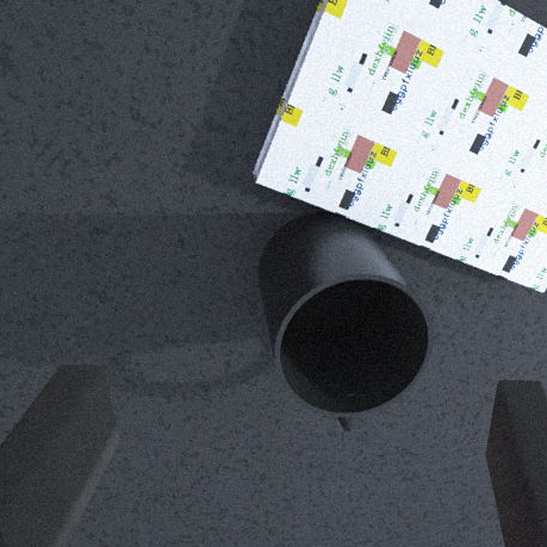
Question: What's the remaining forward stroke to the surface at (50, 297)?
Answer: 25.7 cm

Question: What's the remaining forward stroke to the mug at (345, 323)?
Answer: 29.5 cm

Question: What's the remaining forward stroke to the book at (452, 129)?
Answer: 30.3 cm

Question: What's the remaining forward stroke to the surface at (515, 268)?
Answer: 30.8 cm

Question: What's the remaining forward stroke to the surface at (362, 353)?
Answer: 25.1 cm

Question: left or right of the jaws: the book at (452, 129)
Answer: right

